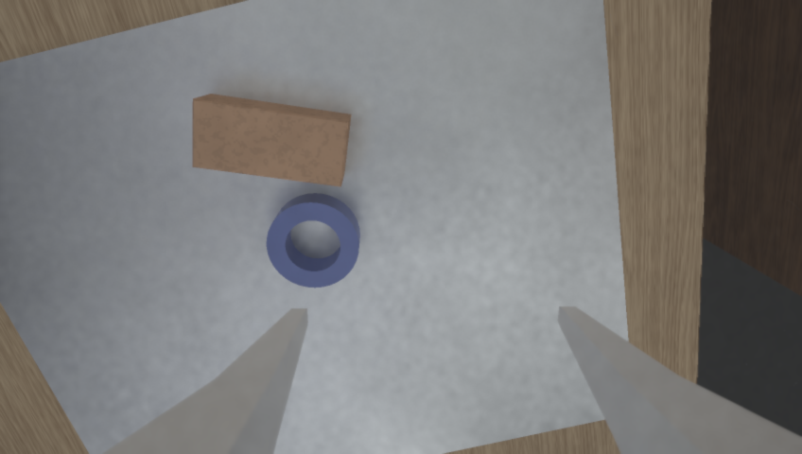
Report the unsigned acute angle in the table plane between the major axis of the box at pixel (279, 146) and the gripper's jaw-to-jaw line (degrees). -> About 9°
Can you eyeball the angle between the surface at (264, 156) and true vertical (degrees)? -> About 90°
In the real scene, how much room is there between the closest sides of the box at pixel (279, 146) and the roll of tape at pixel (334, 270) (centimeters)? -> About 1.4cm
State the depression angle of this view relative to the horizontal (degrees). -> About 70°
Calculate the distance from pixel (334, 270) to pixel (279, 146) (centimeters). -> About 8.1cm
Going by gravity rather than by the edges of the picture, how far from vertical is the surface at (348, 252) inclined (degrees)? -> About 90°
